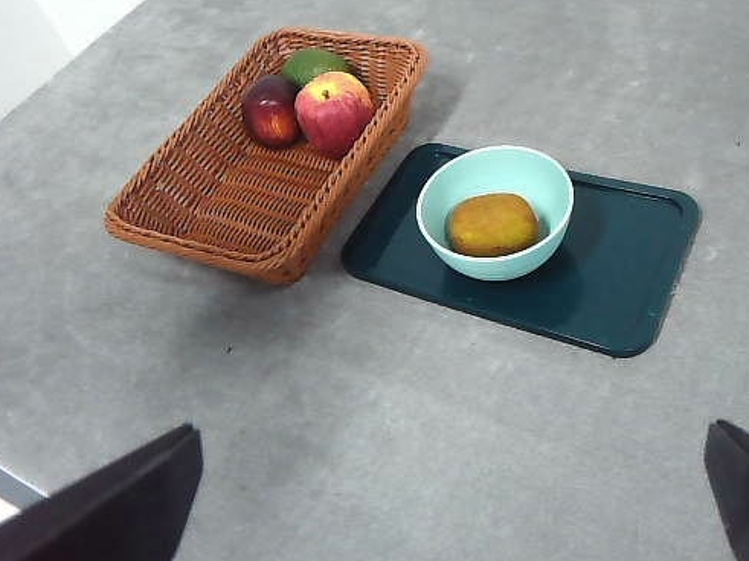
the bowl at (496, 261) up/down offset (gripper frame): 9.4 centimeters down
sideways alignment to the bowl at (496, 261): 3.1 centimeters to the right
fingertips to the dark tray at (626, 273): 42.8 centimeters
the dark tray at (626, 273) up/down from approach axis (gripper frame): 11.5 centimeters down
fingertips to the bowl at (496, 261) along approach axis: 36.1 centimeters
